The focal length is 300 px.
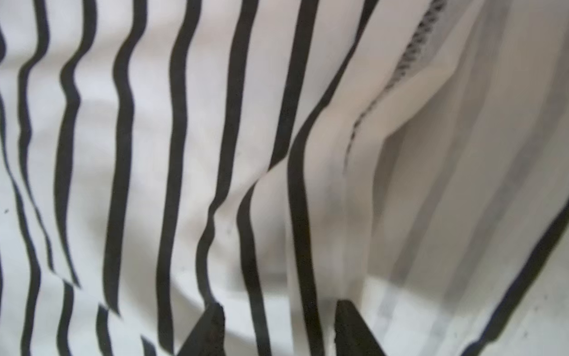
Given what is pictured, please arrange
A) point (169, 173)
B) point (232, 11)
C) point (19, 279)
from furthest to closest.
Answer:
point (19, 279) → point (169, 173) → point (232, 11)

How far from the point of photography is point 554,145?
9.1cm

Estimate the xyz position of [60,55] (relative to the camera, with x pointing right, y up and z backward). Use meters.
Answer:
(-0.076, 0.039, -0.097)

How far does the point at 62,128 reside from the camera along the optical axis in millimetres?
104

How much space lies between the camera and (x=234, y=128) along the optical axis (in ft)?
0.328

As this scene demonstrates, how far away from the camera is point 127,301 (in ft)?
0.406

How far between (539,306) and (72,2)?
0.600ft

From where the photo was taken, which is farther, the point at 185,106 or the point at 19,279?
the point at 19,279

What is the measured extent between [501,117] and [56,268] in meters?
0.171

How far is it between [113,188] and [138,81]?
0.129ft

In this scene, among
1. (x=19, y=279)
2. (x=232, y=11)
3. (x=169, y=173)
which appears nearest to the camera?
(x=232, y=11)

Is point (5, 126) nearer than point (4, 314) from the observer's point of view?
Yes

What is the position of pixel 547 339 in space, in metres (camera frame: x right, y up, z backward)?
(0.092, -0.052, -0.114)

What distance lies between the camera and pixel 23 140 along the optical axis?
0.350ft

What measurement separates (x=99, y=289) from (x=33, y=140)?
0.059 meters

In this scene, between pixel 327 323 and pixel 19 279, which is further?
pixel 19 279

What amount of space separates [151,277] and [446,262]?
110 millimetres

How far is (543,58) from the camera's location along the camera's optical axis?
0.082m

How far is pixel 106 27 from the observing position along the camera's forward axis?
0.093 meters

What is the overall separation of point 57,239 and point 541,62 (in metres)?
0.171

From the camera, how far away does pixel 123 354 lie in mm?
143

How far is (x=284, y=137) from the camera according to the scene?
0.099 metres

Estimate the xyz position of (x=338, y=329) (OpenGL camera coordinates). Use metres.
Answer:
(0.015, -0.041, -0.093)
